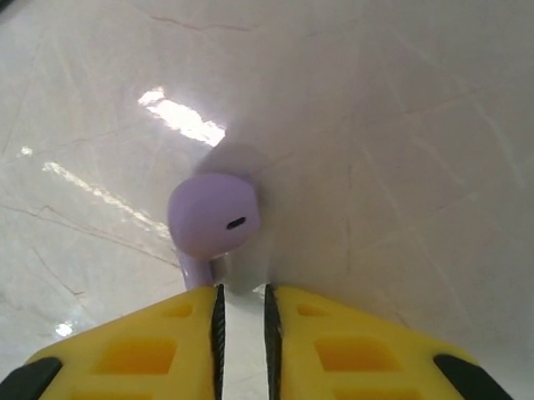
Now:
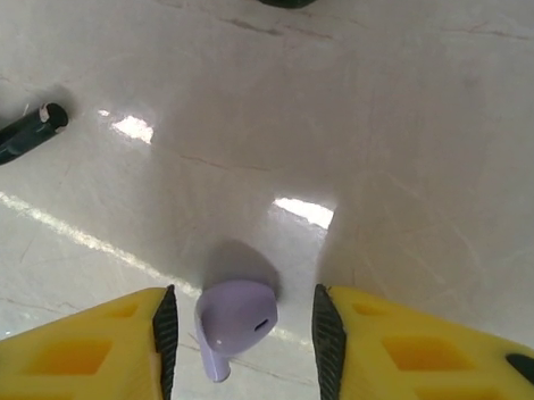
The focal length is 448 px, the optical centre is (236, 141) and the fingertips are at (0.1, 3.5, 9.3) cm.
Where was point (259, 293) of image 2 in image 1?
[235, 188]
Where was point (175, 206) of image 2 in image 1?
[149, 82]
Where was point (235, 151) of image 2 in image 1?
[210, 7]
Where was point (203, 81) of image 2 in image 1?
out of view
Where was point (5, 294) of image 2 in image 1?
out of view
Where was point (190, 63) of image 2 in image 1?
out of view
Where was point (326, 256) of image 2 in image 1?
[316, 147]
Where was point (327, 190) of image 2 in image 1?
[316, 54]
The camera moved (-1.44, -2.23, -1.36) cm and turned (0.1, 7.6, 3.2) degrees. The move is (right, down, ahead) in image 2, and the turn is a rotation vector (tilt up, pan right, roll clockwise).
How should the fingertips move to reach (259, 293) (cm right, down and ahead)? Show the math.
In image 1: (235, 188)
Lens distortion: small
With the camera's turn undone = (235, 188) rotated by (-0.1, -7.6, -3.2) degrees = (178, 191)
Shift in y = 191 - 293 = -102 px
Pixels from centre = 191 - 141 = 50 px
Depth = (focal length · move down - pixels from centre · move ahead) / shift = (448 · (-2.23) - 50 · (-1.36)) / (-102) = (-999.04 - (-68)) / (-102) = -931.04 / (-102) = 9.1 cm
Right of the camera = (x - centre x) · depth / focal length = (259 - 236) · 9.1 / 448 = 0.5 cm
Down from the camera = (y - centre y) · depth / focal length = (293 - 141) · 9.1 / 448 = 3.1 cm
Offset = (right, down, depth) - fingertips = (0.5, 3.1, 9.1) - (0.1, 3.5, 9.3) = (0.4, -0.4, -0.2) cm
If I closed now, would that point be between the fingertips? yes
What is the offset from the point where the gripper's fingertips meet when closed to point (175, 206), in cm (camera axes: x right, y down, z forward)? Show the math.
In image 1: (149, 82)
Lens distortion: small
With the camera's turn undone = (149, 82) rotated by (-0.1, -7.6, -3.2) degrees = (82, 88)
Shift in y = 88 - 206 = -118 px
Pixels from centre = 88 - 141 = -53 px
Depth = (focal length · move down - pixels from centre · move ahead) / shift = (448 · (-2.23) - (-53) · (-1.36)) / (-118) = (-999.04 - 72.08) / (-118) = -1071.12 / (-118) = 9.1 cm
Right of the camera = (x - centre x) · depth / focal length = (175 - 236) · 9.1 / 448 = -1.2 cm
Down from the camera = (y - centre y) · depth / focal length = (206 - 141) · 9.1 / 448 = 1.3 cm
Offset = (right, down, depth) - fingertips = (-1.2, 1.3, 9.1) - (0.1, 3.5, 9.3) = (-1.3, -2.2, -0.2) cm
If I closed now, would that point be between the fingertips? no
